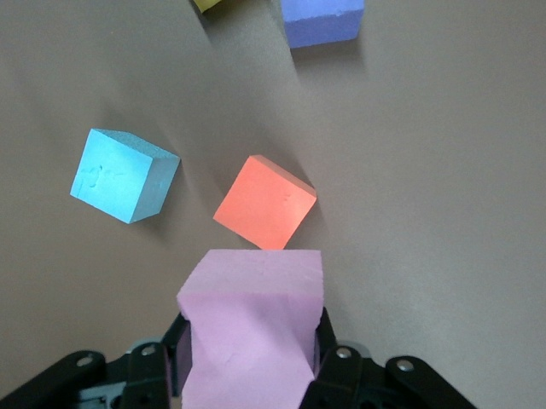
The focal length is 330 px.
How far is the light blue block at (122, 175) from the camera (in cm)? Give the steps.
Real size ≈ 7.8 cm
Edge pixels: (81, 159), (166, 193)
Size in pixels = √((166 - 81)² + (193 - 159)²) = 92 px
Distance from the camera = focal length · real size / size in pixels = 330 · 7.8 / 92 = 28.0 cm
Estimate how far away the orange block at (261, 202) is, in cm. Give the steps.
Real size ≈ 6.2 cm
Edge pixels: (232, 184), (299, 225)
Size in pixels = √((299 - 232)² + (225 - 184)²) = 79 px
Distance from the camera = focal length · real size / size in pixels = 330 · 6.2 / 79 = 25.9 cm
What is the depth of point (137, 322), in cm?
35.9
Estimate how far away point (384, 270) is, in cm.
31.7
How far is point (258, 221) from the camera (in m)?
0.264
